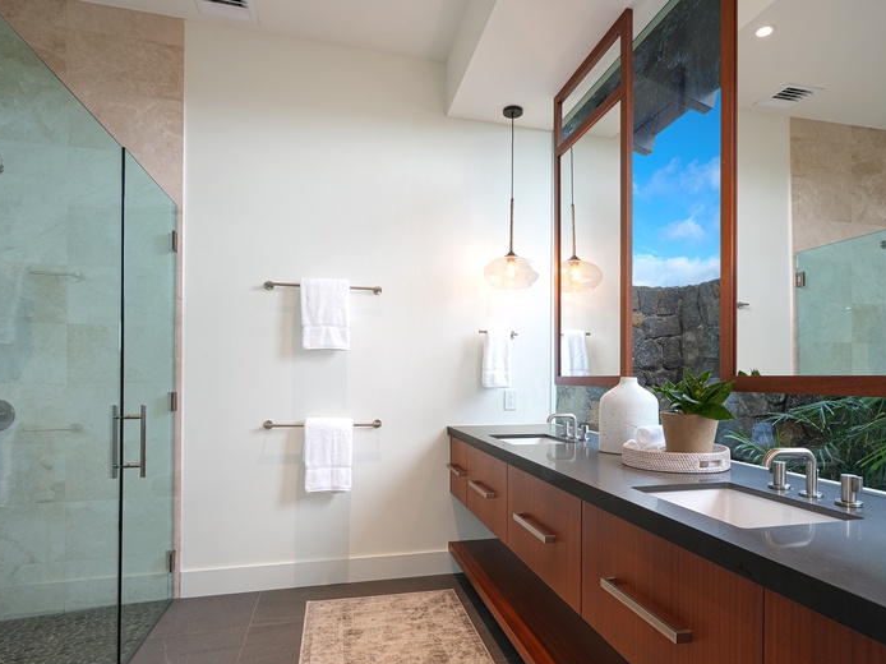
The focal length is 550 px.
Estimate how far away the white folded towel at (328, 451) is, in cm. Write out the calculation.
Edge pixels: (328, 417), (327, 492)
Real size ≈ 37.6 cm
Size in the image = √((328 - 327)² + (492 - 417)²) = 75 px
Distance = focal length · real size / size in the image = 550 · 37.6 / 75 = 275.7 cm
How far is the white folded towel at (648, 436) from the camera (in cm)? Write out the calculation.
Edge pixels: (631, 441), (665, 441)
Real size ≈ 10.8 cm
Size in the image = 665 - 631 = 34 px
Distance = focal length · real size / size in the image = 550 · 10.8 / 34 = 174.7 cm
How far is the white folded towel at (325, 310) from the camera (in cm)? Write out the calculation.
Edge pixels: (325, 278), (325, 350)
Real size ≈ 36.0 cm
Size in the image = 350 - 278 = 72 px
Distance = focal length · real size / size in the image = 550 · 36.0 / 72 = 275.0 cm
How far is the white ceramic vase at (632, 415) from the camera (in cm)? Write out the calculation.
Edge pixels: (621, 376), (620, 453)
Real size ≈ 27.5 cm
Size in the image = √((621 - 620)² + (453 - 376)²) = 77 px
Distance = focal length · real size / size in the image = 550 · 27.5 / 77 = 196.4 cm
